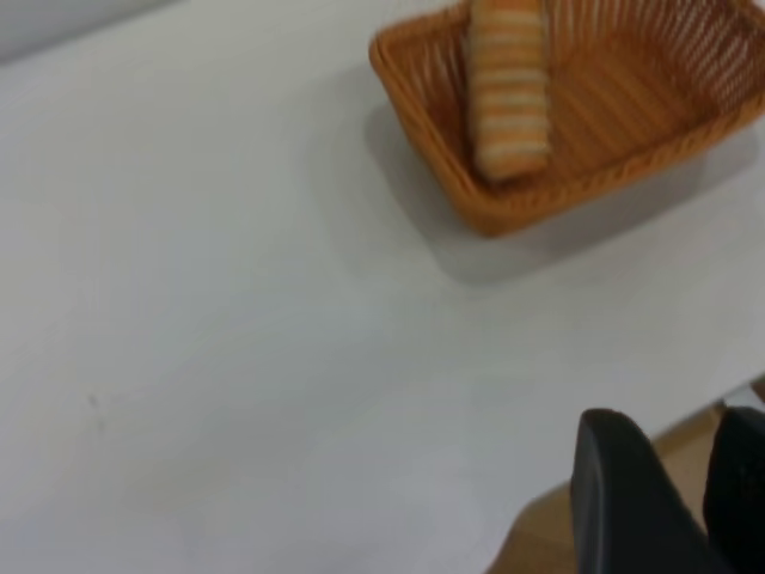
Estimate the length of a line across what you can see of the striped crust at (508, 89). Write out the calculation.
Real size: about 5.6 cm
Edge pixels: (470, 91), (545, 89)
Apparent size = sqrt((545 - 470)^2 + (91 - 89)^2) = 75 px
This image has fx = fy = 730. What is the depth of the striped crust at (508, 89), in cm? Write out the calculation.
Depth = focal length * real size / apparent size = 730 * 5.6 / 75 = 54.5 cm
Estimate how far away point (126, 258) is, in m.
0.565
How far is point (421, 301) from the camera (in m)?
0.544
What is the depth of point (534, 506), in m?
0.473
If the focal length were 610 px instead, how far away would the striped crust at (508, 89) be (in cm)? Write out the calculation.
Depth = focal length * real size / apparent size = 610 * 5.6 / 75 = 45.5 cm
